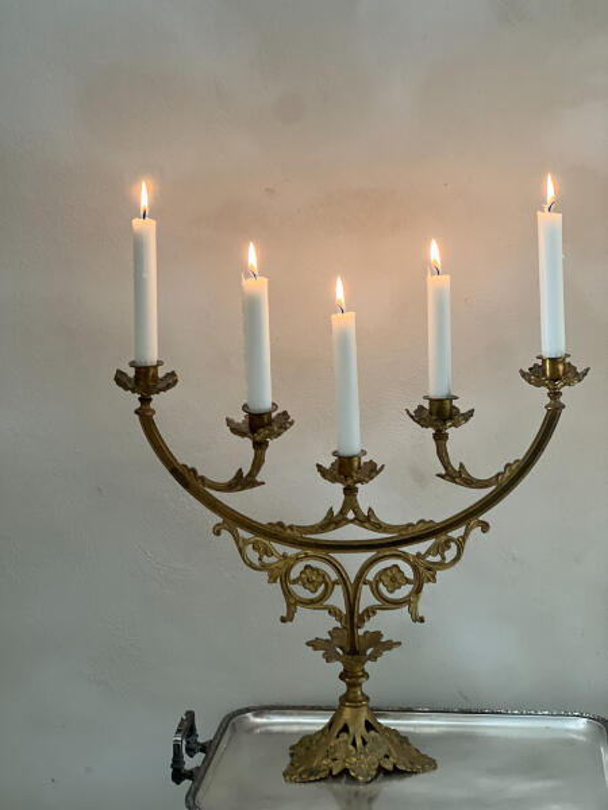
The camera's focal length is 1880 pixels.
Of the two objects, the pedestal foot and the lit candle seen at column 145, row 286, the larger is the lit candle.
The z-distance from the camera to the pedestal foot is 1.7 meters.
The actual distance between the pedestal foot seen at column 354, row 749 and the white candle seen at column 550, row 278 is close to 0.5 meters.
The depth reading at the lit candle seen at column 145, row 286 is 1.7 meters.
